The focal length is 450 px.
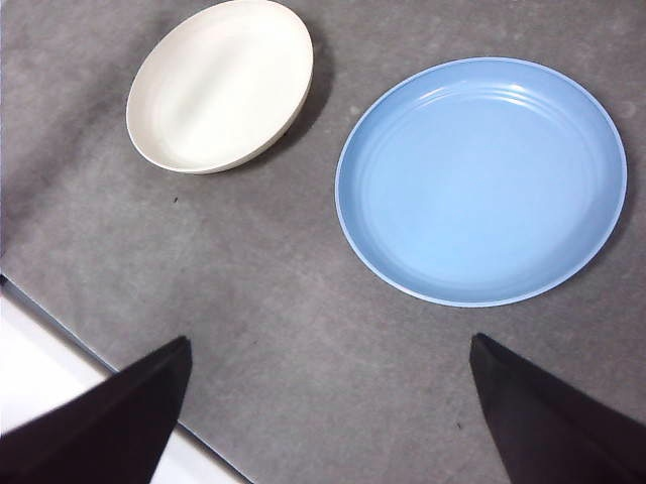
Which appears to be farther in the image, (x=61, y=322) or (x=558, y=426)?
(x=61, y=322)

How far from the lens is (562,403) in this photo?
84 mm

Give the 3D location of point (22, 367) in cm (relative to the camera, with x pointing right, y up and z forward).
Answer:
(-28.1, -11.6, 41.6)

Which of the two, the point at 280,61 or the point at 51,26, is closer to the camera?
the point at 280,61

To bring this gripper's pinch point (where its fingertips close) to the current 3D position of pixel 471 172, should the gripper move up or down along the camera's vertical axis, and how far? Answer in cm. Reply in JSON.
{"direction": "up", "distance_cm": 8.2}

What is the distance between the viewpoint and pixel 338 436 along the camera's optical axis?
1.035 ft

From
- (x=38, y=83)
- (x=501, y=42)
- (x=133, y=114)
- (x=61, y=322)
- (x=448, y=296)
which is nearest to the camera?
(x=448, y=296)

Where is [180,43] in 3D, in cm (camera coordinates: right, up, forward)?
(-16.1, 21.0, 48.7)

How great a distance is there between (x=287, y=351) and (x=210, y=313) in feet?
0.26

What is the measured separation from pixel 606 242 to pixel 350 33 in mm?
297

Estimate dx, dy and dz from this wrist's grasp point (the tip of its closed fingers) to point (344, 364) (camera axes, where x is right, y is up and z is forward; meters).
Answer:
(0.009, -0.061, 0.209)

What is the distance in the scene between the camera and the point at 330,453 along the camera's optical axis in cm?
31.3

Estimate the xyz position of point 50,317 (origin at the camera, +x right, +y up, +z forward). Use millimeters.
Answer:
(-264, -72, 431)

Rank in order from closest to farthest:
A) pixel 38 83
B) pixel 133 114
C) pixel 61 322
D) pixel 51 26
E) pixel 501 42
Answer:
pixel 501 42 < pixel 61 322 < pixel 133 114 < pixel 38 83 < pixel 51 26

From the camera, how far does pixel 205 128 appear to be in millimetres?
452

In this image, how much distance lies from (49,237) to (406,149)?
36.7cm

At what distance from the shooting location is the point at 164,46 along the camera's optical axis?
0.48 m

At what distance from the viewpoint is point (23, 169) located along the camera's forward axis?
1.691ft

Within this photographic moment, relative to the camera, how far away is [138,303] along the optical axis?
0.41 meters

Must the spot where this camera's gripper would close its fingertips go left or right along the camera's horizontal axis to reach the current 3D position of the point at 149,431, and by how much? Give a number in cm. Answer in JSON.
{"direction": "left", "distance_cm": 4.1}

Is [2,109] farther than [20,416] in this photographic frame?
Yes

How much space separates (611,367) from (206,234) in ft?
1.06

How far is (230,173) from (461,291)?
23.8 cm

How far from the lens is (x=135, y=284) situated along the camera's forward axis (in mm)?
413

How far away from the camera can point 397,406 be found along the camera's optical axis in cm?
31.1

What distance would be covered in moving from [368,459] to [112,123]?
0.43 metres

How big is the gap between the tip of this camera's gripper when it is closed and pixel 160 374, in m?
0.04
